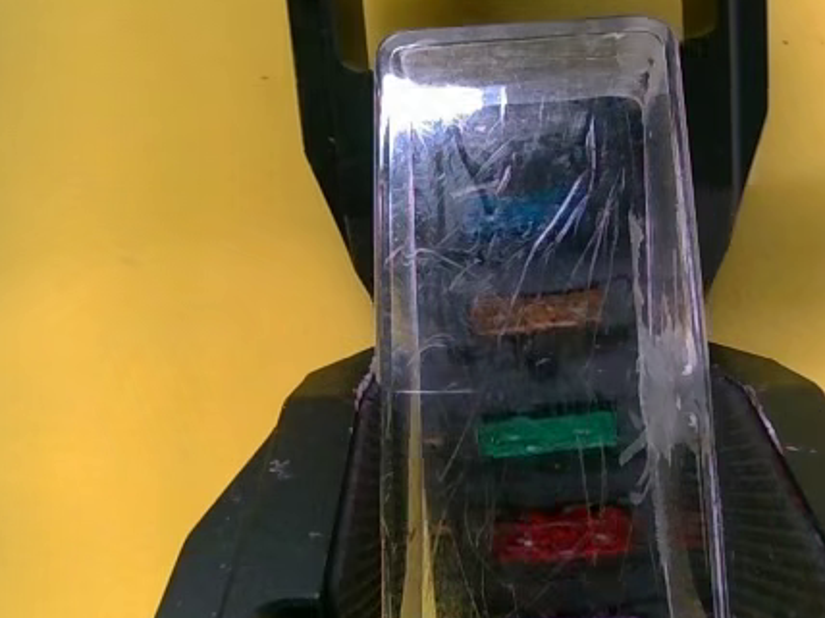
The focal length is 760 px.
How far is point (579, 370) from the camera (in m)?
0.09
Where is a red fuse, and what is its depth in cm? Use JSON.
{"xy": [575, 534], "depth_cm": 9.0}
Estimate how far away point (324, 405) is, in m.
0.08
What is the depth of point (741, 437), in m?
0.08
